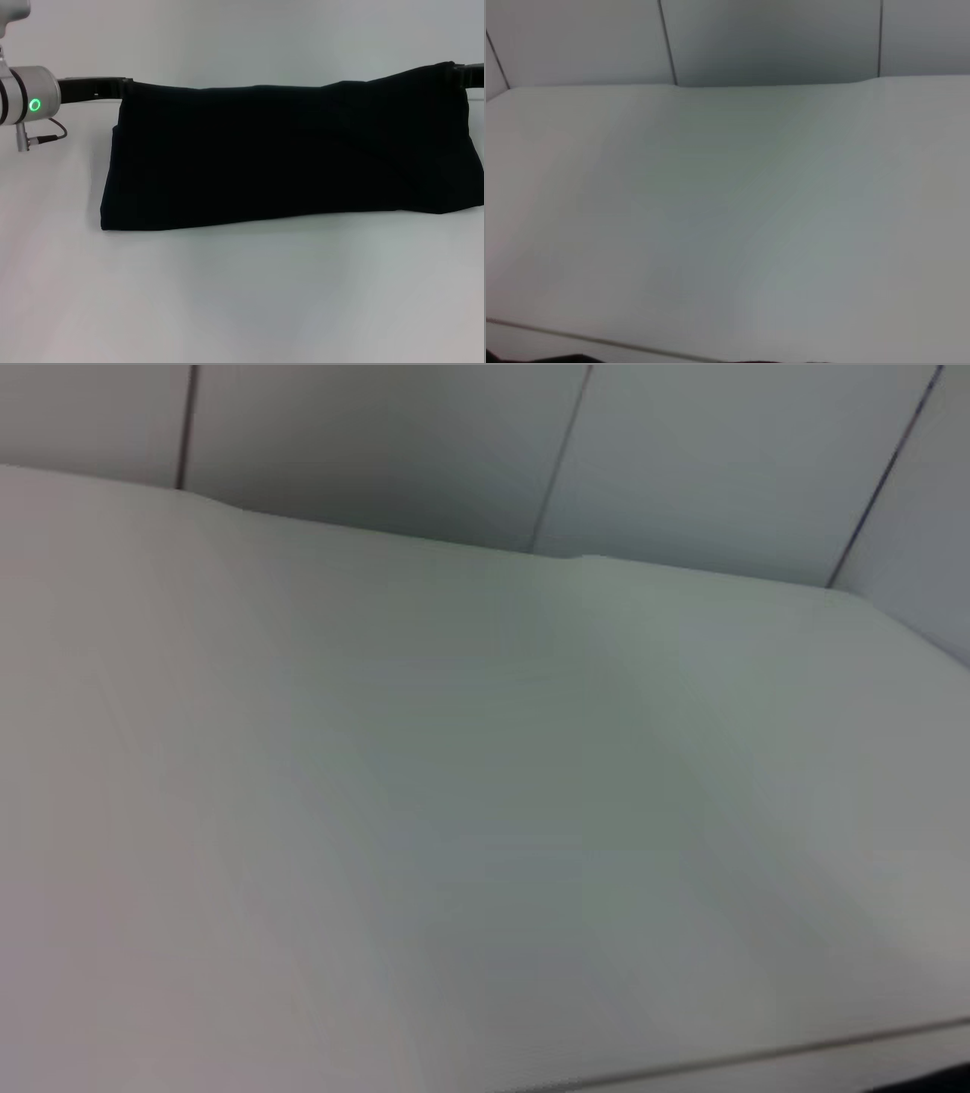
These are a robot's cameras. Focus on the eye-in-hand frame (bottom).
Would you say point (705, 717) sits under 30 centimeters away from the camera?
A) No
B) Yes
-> A) No
